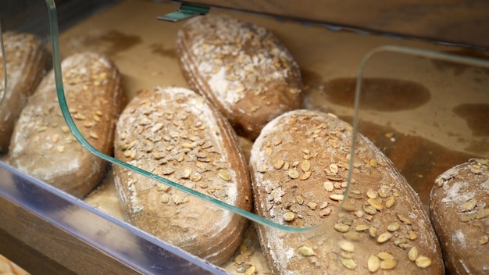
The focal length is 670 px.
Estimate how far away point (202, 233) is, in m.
0.691
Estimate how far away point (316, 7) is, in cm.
68.2
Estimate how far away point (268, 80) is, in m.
0.891
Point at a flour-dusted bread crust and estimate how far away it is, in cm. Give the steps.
Pixel: (186, 162)
Edges: (148, 91), (220, 262)
Apparent size = √((220 - 148)² + (262 - 91)²) = 186 px
Real size ≈ 21.0 cm
Distance from the camera = focal length × real size / apparent size = 670 × 21.0 / 186 = 75.6 cm
